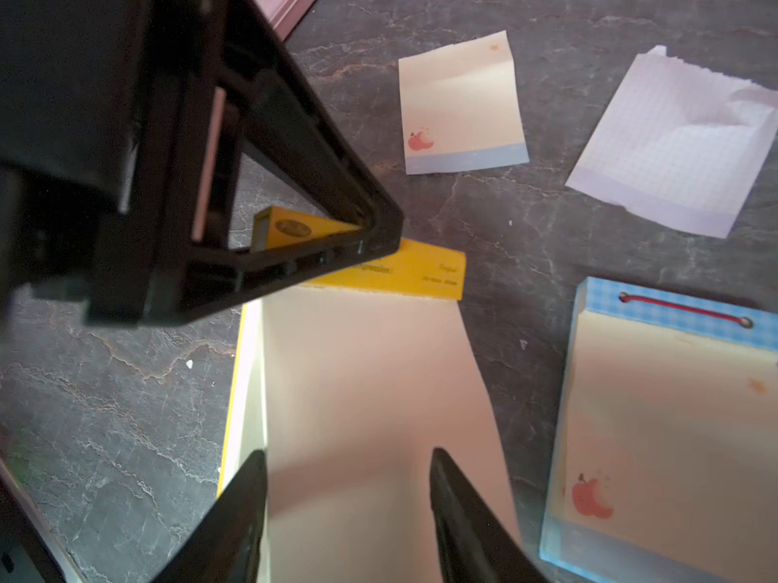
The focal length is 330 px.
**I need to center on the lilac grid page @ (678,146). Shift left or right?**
Right

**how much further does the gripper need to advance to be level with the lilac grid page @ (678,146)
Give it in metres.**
0.169m

